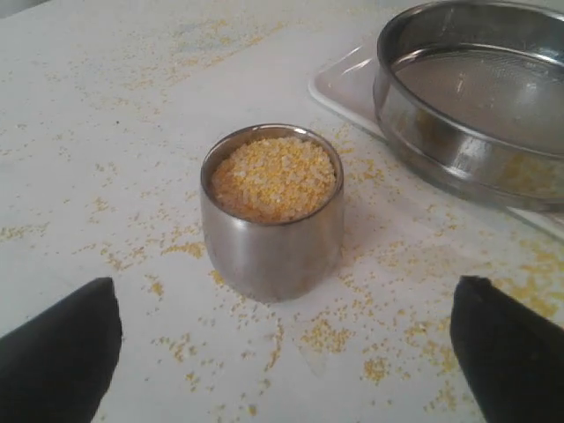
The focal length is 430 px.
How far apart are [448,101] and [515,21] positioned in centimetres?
10.2

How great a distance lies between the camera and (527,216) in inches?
10.62

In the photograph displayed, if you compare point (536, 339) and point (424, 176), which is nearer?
point (536, 339)

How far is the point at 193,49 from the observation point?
0.423 meters

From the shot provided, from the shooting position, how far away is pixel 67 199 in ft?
0.990

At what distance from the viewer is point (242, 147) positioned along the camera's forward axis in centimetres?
22.1

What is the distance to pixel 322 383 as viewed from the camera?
0.216 meters

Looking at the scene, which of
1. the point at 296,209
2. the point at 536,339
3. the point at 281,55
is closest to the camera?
the point at 536,339

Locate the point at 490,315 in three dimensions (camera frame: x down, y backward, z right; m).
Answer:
(0.028, -0.100, 0.048)

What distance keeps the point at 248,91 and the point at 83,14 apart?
24.6 cm

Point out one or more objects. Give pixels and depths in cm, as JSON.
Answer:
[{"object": "grains", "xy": [274, 178], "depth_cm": 20.5}]

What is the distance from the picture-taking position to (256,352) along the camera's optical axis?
0.751ft

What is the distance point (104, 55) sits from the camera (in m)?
0.427

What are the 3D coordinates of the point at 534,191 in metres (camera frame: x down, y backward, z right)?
(0.000, -0.254, 0.147)

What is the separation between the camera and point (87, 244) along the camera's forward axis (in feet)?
0.911

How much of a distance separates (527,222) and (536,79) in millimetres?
162

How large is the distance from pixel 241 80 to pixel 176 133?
0.084 meters
